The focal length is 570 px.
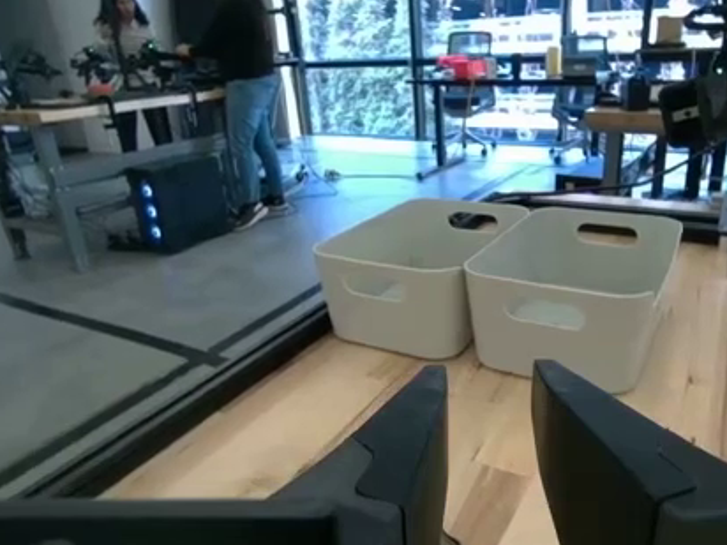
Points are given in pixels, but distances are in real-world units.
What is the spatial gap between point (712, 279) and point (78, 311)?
2.900 meters

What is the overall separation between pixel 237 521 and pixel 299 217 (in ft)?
13.540

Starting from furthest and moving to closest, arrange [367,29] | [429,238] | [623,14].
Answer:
[367,29]
[623,14]
[429,238]

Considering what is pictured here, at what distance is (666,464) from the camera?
61 millimetres

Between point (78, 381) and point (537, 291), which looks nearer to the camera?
point (537, 291)

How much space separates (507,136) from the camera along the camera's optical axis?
3827 millimetres

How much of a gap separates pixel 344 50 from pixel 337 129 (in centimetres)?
63.9

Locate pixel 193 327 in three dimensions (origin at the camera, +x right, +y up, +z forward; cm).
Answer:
(-73.1, -24.1, 260.7)

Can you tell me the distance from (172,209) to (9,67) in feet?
3.430

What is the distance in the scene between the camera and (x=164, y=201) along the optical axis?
138.26 inches

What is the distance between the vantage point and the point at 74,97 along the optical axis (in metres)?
3.467

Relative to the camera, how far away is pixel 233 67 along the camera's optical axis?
3.498 m

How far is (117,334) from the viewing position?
261.8cm

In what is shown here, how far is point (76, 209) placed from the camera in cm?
374.0

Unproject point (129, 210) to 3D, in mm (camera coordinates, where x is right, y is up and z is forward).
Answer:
(-1508, 401, 3966)

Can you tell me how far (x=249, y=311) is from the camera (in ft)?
8.892

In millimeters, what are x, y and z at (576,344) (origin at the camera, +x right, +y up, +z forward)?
(148, -50, 382)

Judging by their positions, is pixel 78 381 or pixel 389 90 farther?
pixel 389 90

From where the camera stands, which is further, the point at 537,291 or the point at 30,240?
the point at 30,240

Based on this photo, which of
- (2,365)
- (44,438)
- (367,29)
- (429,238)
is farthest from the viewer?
(367,29)

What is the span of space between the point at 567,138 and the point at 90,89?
290.4 cm

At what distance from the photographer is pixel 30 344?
2605mm

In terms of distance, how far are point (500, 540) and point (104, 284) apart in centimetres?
324.0
